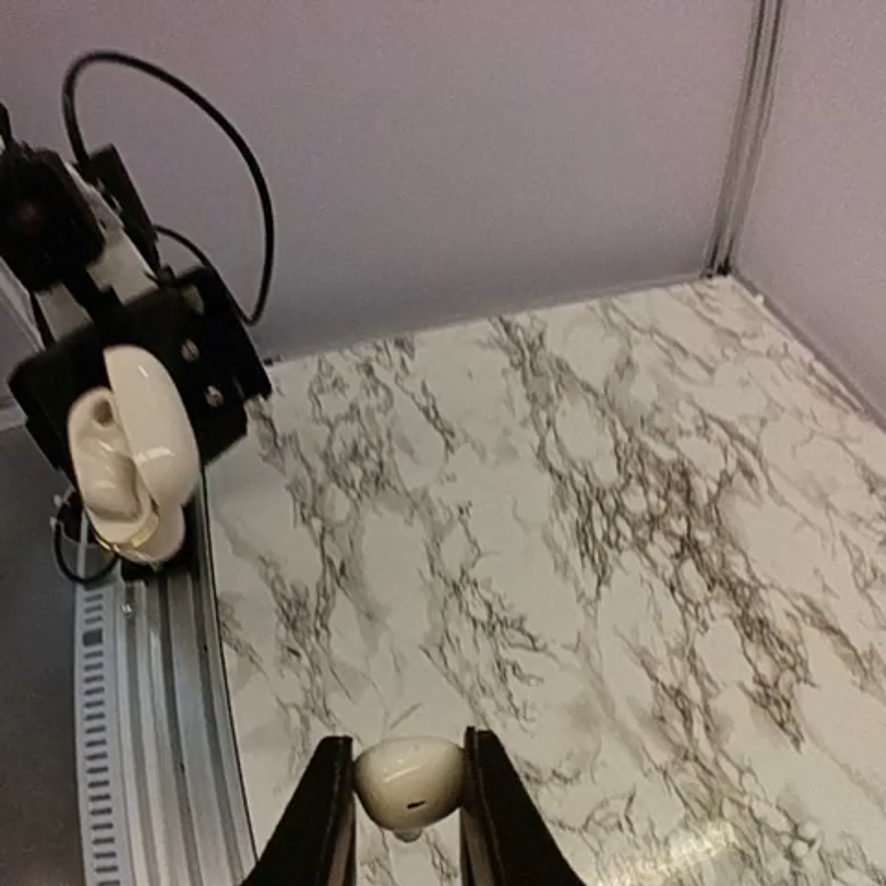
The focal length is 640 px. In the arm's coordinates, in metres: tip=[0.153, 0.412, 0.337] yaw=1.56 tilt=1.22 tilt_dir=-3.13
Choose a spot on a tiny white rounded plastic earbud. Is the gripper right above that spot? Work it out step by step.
Tiny white rounded plastic earbud: at (408, 779)
Going straight down, the gripper lands at: (410, 761)
Offset right in the picture ≈ 0.000 m
Offset up in the picture ≈ -0.005 m
Picture right, in the arm's axes = (cos(yaw), sin(yaw)) = (cos(1.56), sin(1.56)) = (0.011, 1.000)
Picture up, in the arm's axes = (-sin(yaw), cos(yaw)) = (-1.000, 0.011)
Move = offset right × picture right + offset up × picture up = 0.000 × (0.011, 1.000) + (-0.005) × (-1.000, 0.011) = (0.005, 0.000) m
New position = tip + move = (0.153, 0.412) + (0.005, 0.000) = (0.158, 0.412) m
Distance to move = √(0.005² + 0.000²) = 0.005 m
Lined up (within 0.02 m)? 0.005 < 0.02, so yes
